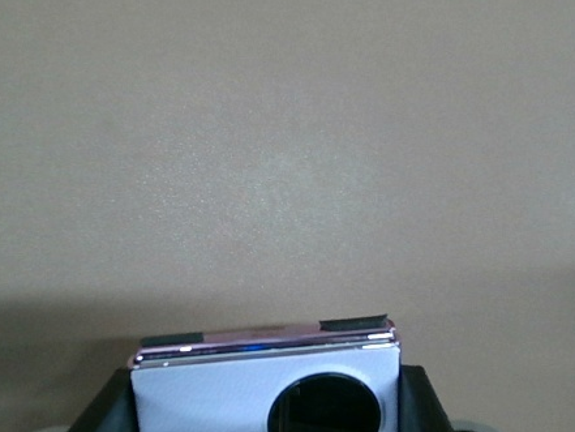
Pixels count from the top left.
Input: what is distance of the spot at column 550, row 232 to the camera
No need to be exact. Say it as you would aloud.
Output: twenty-three centimetres
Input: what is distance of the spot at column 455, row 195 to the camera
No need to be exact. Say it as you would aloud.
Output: twenty-two centimetres
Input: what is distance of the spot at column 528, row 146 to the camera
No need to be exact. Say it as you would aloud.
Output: twenty-three centimetres
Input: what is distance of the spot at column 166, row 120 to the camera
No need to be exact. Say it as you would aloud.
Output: twenty centimetres
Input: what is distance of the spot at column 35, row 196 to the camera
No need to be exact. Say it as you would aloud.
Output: eighteen centimetres
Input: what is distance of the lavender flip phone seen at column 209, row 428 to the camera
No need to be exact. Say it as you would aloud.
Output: fifteen centimetres
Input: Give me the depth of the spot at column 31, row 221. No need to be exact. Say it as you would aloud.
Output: eighteen centimetres
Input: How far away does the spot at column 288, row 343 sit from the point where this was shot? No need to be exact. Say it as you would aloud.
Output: fifteen centimetres
